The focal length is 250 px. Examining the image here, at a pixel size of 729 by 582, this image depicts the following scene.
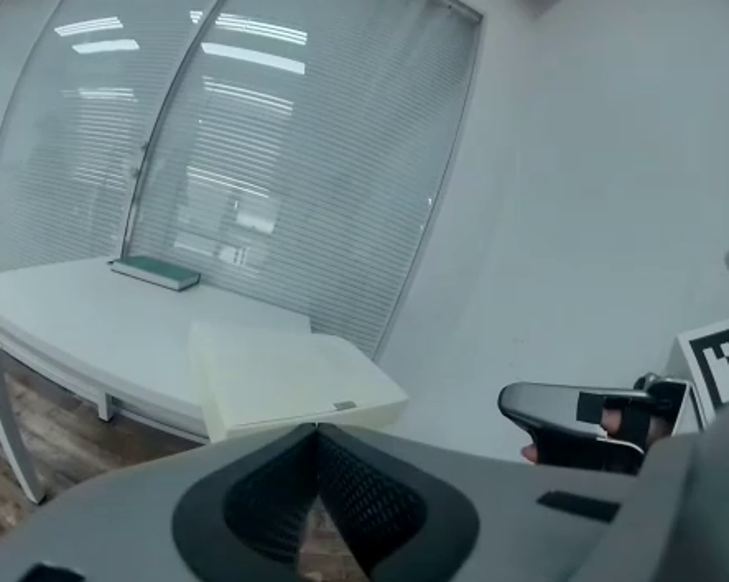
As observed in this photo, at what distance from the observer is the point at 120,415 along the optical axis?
2.393 ft

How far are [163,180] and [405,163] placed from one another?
0.898m

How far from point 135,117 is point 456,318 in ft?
4.935

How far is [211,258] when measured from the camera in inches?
30.49

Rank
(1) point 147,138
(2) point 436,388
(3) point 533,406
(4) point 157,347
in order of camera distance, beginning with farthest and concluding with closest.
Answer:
(2) point 436,388 → (1) point 147,138 → (4) point 157,347 → (3) point 533,406

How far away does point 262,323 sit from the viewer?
0.647 m

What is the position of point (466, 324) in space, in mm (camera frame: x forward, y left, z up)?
(979, -409, -131)

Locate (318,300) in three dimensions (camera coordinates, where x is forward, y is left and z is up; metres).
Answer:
(0.906, 0.169, -0.033)

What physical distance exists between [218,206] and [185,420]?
0.730m

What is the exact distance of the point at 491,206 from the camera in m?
0.960

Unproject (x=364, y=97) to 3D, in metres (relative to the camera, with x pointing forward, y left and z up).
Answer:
(0.816, -0.025, 0.728)

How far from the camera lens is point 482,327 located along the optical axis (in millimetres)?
906

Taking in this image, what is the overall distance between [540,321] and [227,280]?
1.053 meters

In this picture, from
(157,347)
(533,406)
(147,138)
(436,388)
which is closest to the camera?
(533,406)

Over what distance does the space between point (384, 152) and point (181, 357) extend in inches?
35.95

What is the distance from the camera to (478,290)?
0.977 meters

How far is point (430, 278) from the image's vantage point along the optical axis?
3.201ft

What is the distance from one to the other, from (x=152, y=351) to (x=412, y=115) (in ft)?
3.642

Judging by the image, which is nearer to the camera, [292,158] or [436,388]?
[292,158]

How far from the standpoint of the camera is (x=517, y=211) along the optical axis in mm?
883

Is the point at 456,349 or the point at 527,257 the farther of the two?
the point at 456,349

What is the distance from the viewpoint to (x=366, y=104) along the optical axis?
82.2 cm

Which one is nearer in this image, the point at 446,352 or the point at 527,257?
the point at 527,257
